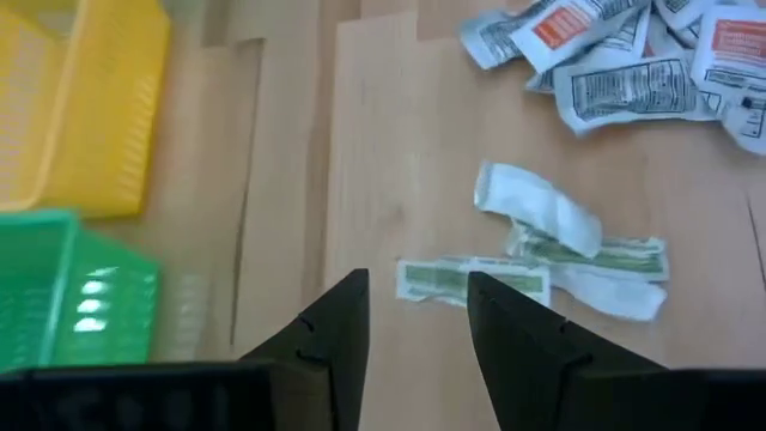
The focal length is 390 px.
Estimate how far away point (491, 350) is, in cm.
8.7
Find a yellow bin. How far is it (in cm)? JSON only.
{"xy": [84, 47], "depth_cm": 17.0}
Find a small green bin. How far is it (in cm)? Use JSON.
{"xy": [78, 283], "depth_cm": 14.3}
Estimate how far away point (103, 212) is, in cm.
19.0
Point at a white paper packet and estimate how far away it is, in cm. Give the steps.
Position in the image: (644, 90)
Edge pixels: (556, 102), (695, 86)
Apparent size = √((695 - 556)² + (102 - 86)²) = 140 px
True size ≈ 5.3 cm
Depth = focal length · true size / apparent size = 390 · 5.3 / 140 = 14.8 cm
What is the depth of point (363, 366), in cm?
9.2
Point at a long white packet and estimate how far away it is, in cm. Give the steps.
Position in the image: (515, 193)
Edge pixels: (478, 179), (601, 233)
Apparent size = √((601 - 478)² + (233 - 179)²) = 134 px
True size ≈ 5.1 cm
Depth = focal length · true size / apparent size = 390 · 5.1 / 134 = 14.8 cm
